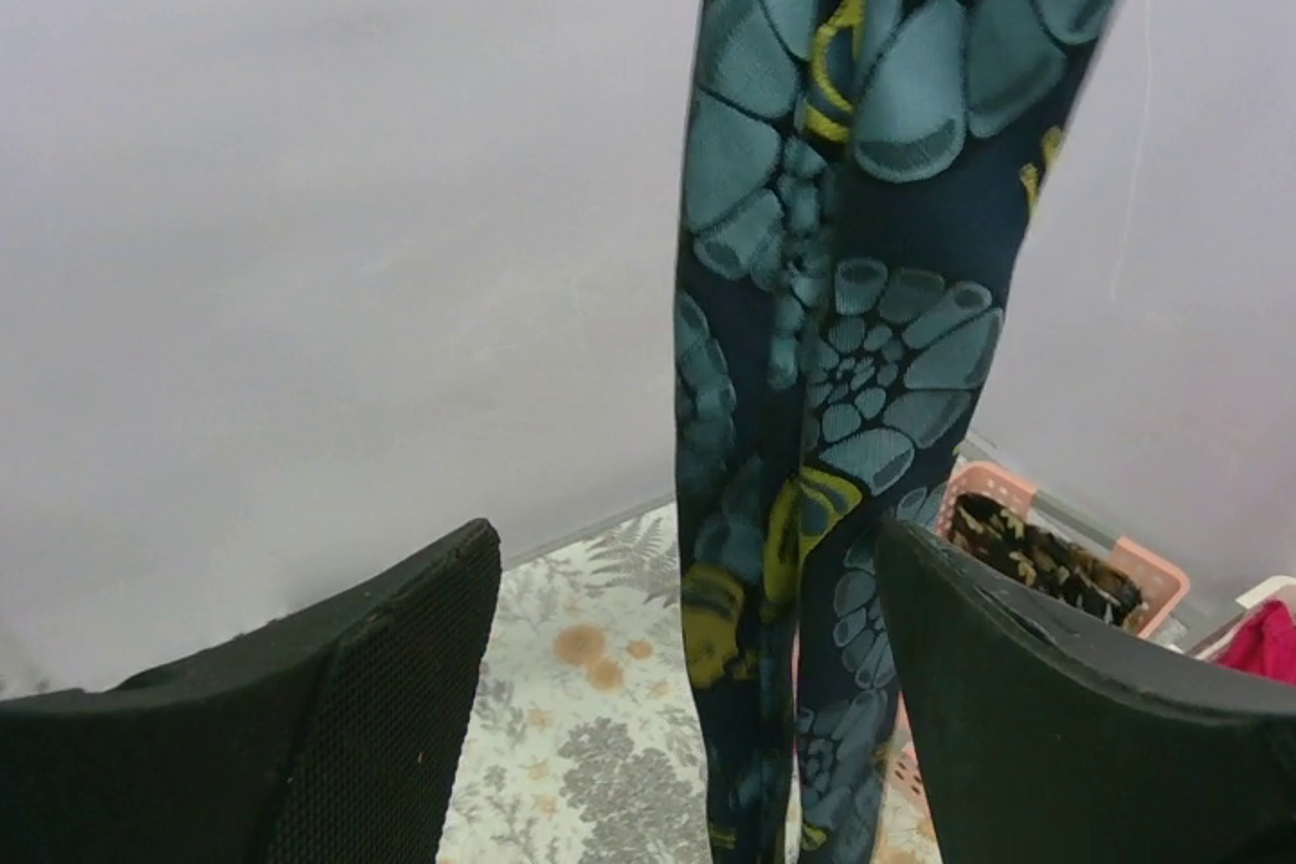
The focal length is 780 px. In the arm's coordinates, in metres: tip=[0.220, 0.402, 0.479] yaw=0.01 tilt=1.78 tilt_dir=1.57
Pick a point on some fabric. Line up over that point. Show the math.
Fabric: pixel (879, 107)
Spot straight below the gripper: (689, 536)
Error right in the image ≈ 0.028 m
Error up in the image ≈ 0.000 m
Image right, in the arm's axes = (cos(yaw), sin(yaw)) = (cos(0.01), sin(0.01)) = (1.000, 0.010)
Image up, in the arm's axes = (-sin(yaw), cos(yaw)) = (-0.010, 1.000)
Move = error right * image right + error up * image up = 0.028 * (1.000, 0.010) + 0.000 * (-0.010, 1.000) = (0.028, 0.000) m
Goal = tip + move = (0.220, 0.402) + (0.028, 0.000) = (0.248, 0.402) m
Distance to move = sqrt(0.028^2 + 0.000^2) = 0.028 m
Already lined up (within 0.02 m)? 0.028 >= 0.02, so no
